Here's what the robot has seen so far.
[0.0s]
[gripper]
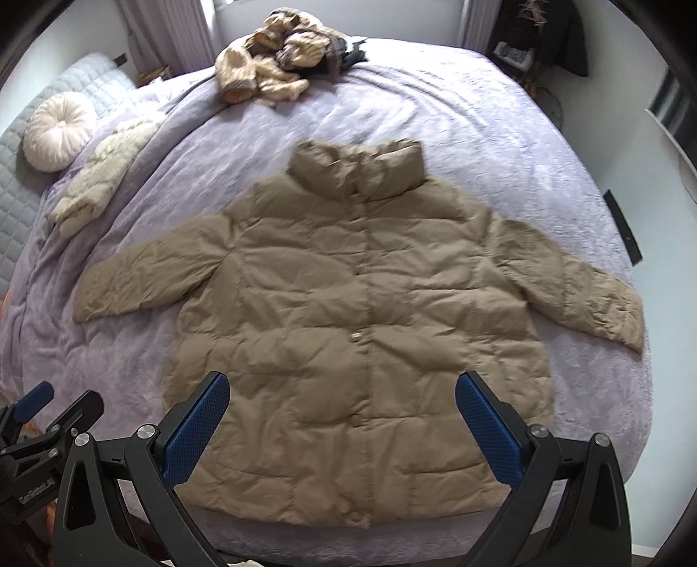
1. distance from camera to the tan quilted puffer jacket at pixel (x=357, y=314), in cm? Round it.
35 centimeters
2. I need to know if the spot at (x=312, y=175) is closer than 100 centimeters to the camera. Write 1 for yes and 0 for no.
1
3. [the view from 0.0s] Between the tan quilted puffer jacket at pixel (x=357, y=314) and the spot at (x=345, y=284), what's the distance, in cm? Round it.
5 centimeters
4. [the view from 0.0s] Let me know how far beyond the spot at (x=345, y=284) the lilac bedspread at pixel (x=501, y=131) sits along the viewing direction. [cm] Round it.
17 centimeters
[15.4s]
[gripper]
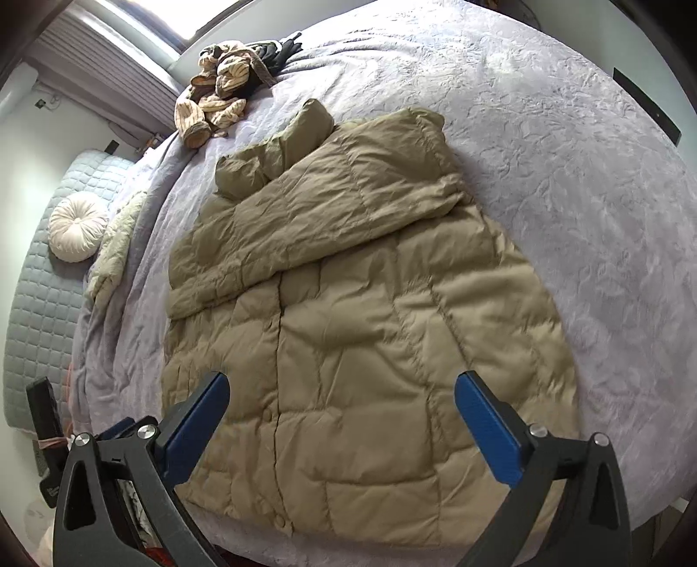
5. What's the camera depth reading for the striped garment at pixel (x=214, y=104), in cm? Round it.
64 centimeters
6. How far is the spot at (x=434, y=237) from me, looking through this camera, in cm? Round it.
24 centimeters
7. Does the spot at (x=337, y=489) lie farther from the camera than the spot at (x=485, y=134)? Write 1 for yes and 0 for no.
0
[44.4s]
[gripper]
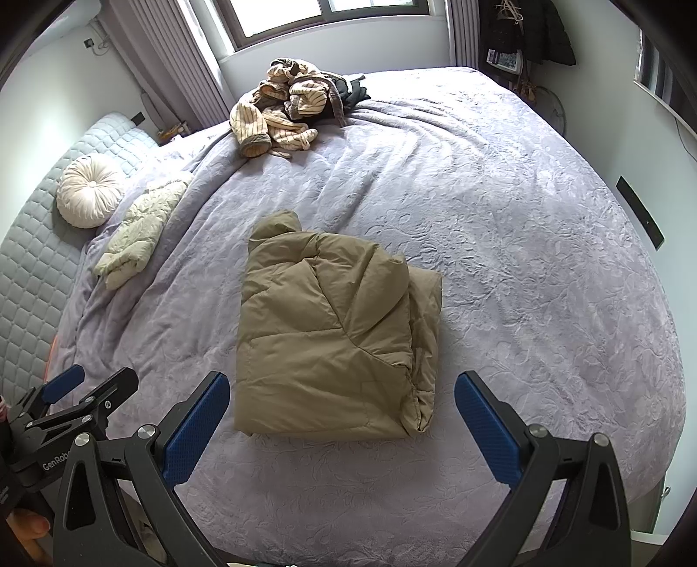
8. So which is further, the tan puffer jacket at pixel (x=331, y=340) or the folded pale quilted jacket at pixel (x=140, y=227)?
The folded pale quilted jacket
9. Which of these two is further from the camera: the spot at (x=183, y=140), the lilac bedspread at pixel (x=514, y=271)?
The spot at (x=183, y=140)
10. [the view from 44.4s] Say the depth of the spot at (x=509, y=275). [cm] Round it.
42 centimeters
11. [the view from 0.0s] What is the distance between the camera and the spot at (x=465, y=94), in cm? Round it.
61 centimeters
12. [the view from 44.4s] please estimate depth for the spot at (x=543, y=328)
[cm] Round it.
36 centimeters
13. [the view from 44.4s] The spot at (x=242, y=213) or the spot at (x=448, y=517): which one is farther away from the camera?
The spot at (x=242, y=213)
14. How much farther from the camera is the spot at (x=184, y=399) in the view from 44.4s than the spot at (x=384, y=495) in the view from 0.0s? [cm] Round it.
21 centimeters
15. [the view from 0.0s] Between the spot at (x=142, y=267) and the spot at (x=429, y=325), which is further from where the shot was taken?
The spot at (x=142, y=267)
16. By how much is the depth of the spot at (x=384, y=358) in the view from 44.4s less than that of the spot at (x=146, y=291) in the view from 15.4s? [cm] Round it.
29 centimeters
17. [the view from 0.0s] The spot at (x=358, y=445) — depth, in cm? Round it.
28 centimeters
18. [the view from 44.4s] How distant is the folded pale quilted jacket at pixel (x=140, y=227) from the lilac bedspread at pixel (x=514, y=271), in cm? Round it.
96 centimeters
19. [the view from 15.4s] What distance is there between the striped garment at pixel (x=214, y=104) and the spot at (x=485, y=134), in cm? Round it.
82 centimeters
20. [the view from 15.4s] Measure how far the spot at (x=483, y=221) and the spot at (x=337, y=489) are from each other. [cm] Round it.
28 centimeters
